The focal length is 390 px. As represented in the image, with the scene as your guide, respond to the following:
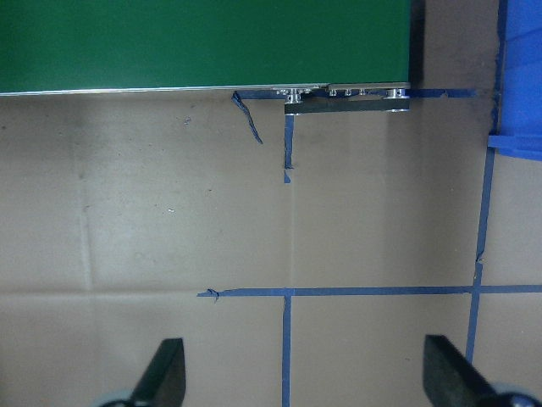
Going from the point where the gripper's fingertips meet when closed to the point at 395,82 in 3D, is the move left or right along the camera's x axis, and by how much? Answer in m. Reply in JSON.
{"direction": "right", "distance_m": 0.105}

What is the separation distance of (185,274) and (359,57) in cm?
31.8

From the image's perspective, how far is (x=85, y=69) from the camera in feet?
1.222

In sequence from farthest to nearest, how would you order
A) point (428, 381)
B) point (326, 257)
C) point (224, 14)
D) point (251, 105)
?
point (326, 257), point (251, 105), point (224, 14), point (428, 381)

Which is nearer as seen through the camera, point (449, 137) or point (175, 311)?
point (449, 137)

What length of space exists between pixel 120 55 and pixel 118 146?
0.390ft

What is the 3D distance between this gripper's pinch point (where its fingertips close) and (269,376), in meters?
0.393

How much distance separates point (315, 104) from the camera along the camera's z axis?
39.9 centimetres

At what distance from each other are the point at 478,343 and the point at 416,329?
86 millimetres

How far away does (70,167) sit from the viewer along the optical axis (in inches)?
18.19

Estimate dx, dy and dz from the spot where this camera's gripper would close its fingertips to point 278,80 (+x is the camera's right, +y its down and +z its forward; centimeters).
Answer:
(-0.7, -17.4, 21.5)

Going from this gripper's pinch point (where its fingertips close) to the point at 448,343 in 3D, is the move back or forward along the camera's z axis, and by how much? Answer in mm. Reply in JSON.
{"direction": "back", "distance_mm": 23}

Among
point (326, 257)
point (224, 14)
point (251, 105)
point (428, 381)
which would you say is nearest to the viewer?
point (428, 381)

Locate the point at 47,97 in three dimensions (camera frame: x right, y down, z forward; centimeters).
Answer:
(-25.7, -12.0, 44.7)

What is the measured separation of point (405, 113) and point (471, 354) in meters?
0.324

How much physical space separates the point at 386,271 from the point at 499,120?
22.0 centimetres

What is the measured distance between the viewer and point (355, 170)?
1.529 ft

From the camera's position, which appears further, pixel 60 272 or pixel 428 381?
pixel 60 272

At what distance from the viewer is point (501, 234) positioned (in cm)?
48.3

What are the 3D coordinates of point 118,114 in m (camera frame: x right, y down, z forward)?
(-0.177, -0.102, 0.451)

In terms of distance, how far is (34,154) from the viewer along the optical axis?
1.505 ft

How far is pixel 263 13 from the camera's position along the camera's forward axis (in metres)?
0.367

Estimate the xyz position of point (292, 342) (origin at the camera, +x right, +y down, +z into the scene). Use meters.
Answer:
(0.025, 0.179, 0.506)

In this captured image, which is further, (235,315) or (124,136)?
(235,315)

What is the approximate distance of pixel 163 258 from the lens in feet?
1.588

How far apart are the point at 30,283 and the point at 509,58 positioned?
2.044ft

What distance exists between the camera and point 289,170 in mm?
465
